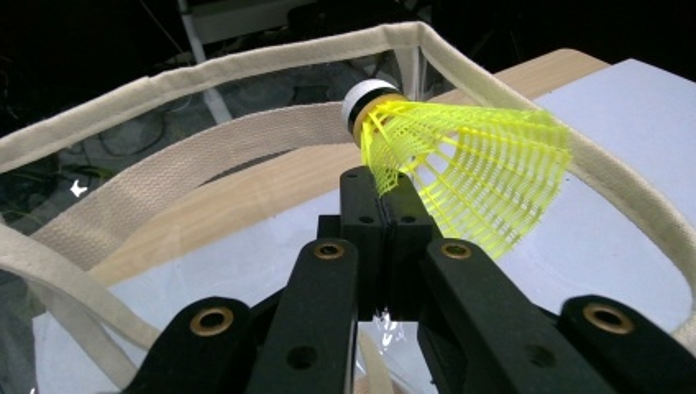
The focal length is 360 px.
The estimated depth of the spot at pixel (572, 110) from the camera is 17.7 in.
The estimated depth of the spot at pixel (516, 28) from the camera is 53.6 in.
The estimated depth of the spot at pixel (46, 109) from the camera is 57.3 in.
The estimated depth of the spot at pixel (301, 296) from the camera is 2.5 in.
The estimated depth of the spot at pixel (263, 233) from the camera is 13.0 in.
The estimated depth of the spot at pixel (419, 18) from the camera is 46.9 in.
